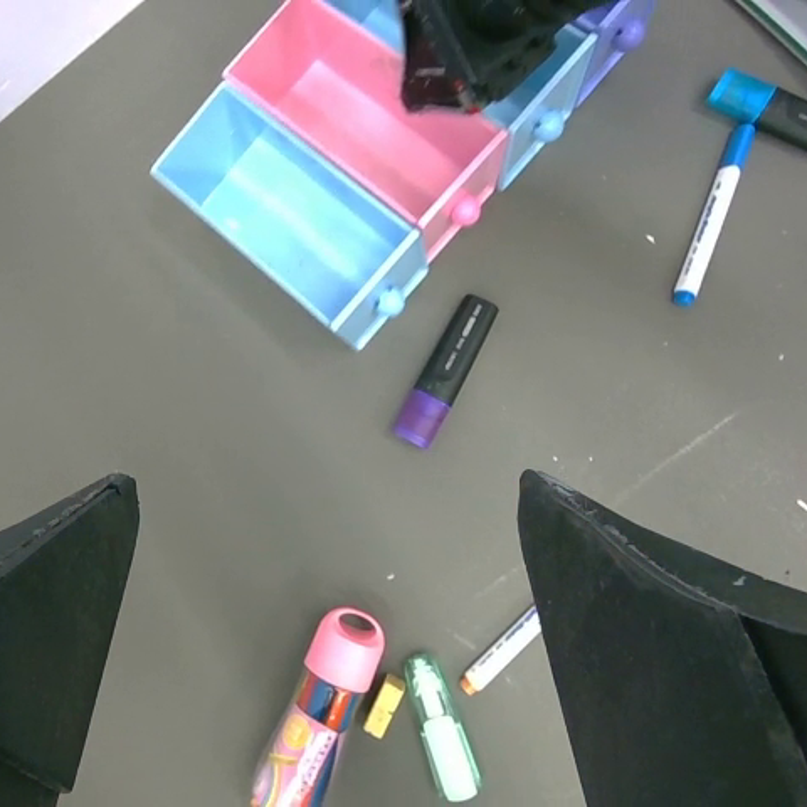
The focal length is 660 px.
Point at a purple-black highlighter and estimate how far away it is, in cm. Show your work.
Location: (429, 404)
Edges: (410, 441), (481, 298)
Span in the image = sqrt((481 - 410)^2 + (441 - 298)^2) = 160 px
Real span ≈ 10.4 cm
Depth = focal length * real span / span in the image = 660 * 10.4 / 160 = 42.9 cm
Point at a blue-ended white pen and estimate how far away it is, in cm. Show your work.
Location: (701, 247)
Edges: (681, 304), (746, 125)
Span in the image = sqrt((746 - 681)^2 + (304 - 125)^2) = 190 px
Real span ≈ 12.3 cm
Depth = focal length * real span / span in the image = 660 * 12.3 / 190 = 42.7 cm
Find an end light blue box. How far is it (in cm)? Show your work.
Location: (320, 236)
Edges: (187, 126), (402, 304)
Span in the image = sqrt((402 - 187)^2 + (304 - 126)^2) = 279 px
Real span ≈ 18.4 cm
Depth = focal length * real span / span in the image = 660 * 18.4 / 279 = 43.5 cm
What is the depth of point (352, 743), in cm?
41.9
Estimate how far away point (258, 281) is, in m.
0.472
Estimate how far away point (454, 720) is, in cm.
39.9
